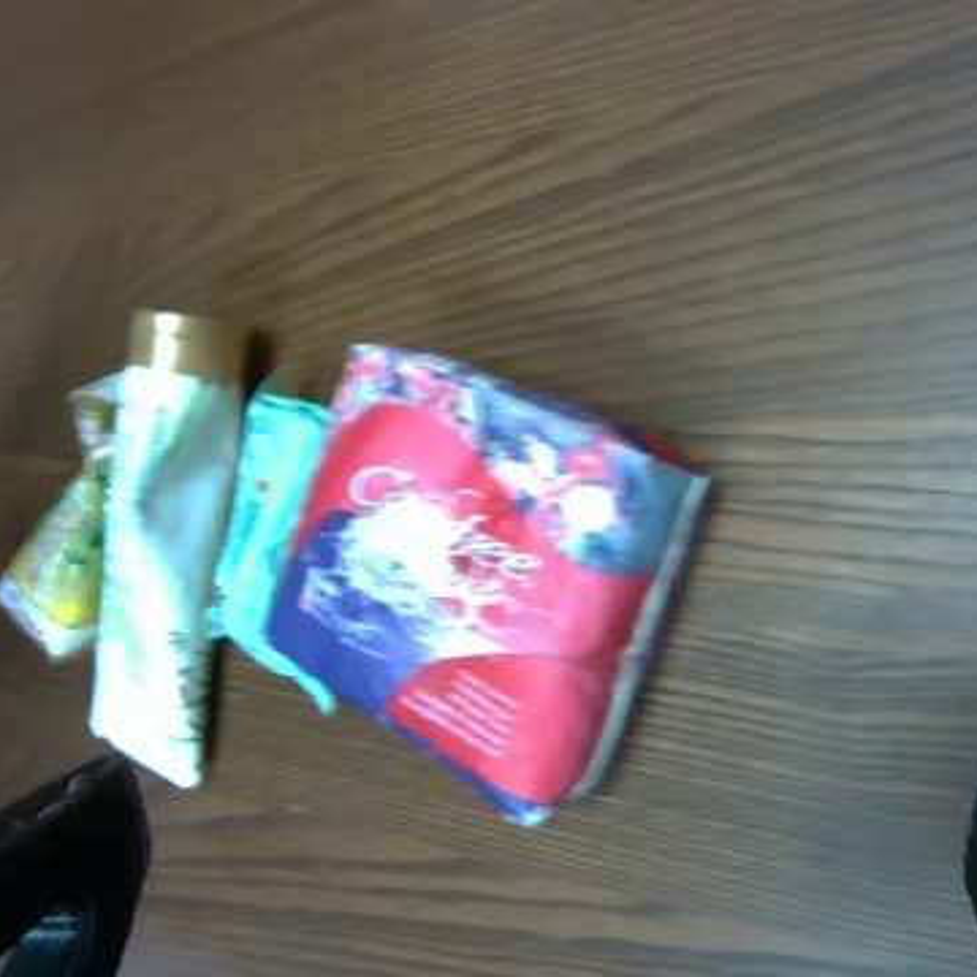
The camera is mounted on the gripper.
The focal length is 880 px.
In image coordinates, is the packet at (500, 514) located right or left of the gold cap at (183, 343)?
(A) left (B) right
Answer:
(B)
Is the packet too big across to fit between gripper fingers set to 3 inches?
(A) No (B) Yes
Answer:
(B)
For reaching the gold cap at (183, 343), does the packet go up or down in the picture?
(A) up (B) down
Answer:
(A)
